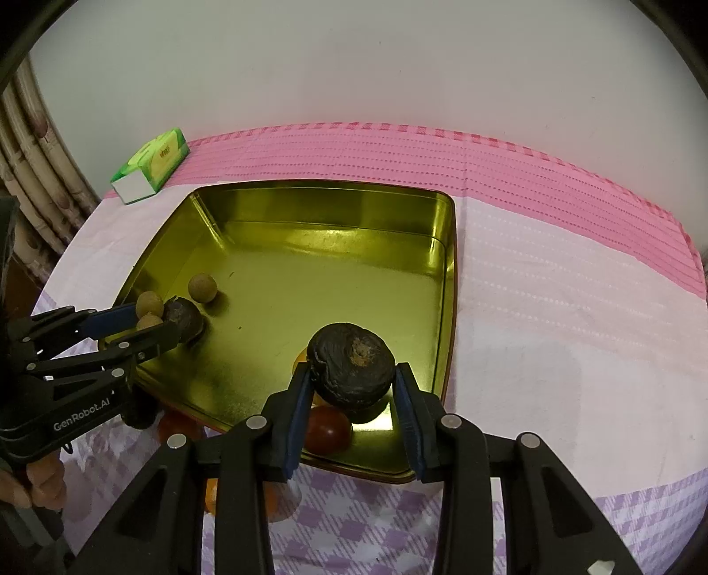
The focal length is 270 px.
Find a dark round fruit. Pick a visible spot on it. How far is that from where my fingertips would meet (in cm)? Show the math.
Where the fingertips would meet: pixel (354, 376), depth ≈ 12.9 cm
Dark round fruit: pixel (352, 366), depth ≈ 10.9 cm
Forward = object depth - fingertip depth = 10.9 - 12.9 = -2.0 cm
Right of the fingertips ≈ -0.1 cm
Down from the fingertips ≈ -1.0 cm
Total distance = √(forward² + right² + down²) = √((-2.0)² + (-0.1)² + (-1.0)²) = 2.2 cm
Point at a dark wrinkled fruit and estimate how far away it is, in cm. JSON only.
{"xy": [180, 310], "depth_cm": 17.7}
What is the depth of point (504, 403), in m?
0.142
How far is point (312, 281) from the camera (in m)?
0.204
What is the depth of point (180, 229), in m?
0.216
